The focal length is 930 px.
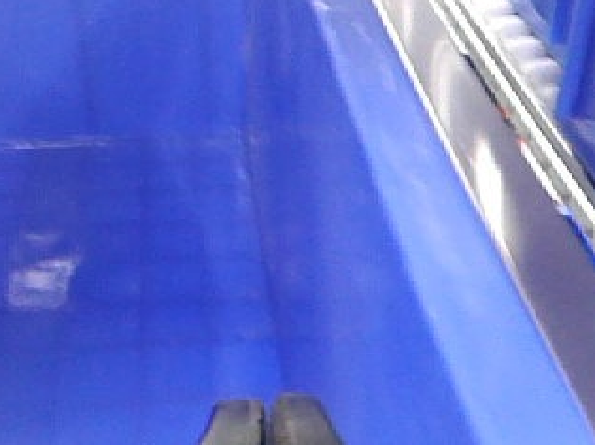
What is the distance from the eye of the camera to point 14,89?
1.691ft

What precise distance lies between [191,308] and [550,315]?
15.4 centimetres

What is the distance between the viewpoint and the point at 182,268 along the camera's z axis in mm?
443

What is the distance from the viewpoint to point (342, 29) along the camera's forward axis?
27.9cm

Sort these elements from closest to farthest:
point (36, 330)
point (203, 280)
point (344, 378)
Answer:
point (344, 378) → point (36, 330) → point (203, 280)

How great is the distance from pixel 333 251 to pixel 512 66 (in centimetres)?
43.1

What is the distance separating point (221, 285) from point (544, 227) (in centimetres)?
15.1

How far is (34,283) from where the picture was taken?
43.1cm

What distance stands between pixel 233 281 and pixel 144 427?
96 mm

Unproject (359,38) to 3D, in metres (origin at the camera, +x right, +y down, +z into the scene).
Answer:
(0.018, -0.054, 0.275)

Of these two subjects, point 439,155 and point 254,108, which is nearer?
point 439,155

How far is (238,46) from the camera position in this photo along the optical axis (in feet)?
1.693

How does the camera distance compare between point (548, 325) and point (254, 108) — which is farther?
point (254, 108)

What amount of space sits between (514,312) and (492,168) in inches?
12.33

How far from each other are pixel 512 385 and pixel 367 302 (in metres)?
0.072

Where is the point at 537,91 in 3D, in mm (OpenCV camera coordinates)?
(158, -87, 629)

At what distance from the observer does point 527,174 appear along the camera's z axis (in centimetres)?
47.5

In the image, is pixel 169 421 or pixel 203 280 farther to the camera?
pixel 203 280

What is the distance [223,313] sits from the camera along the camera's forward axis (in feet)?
1.366

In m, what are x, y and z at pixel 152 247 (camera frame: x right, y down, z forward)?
(-0.072, 0.013, 0.457)

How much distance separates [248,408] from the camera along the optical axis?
0.114 metres

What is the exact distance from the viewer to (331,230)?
0.272 meters

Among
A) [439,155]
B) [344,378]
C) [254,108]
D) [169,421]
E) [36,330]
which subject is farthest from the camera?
[254,108]
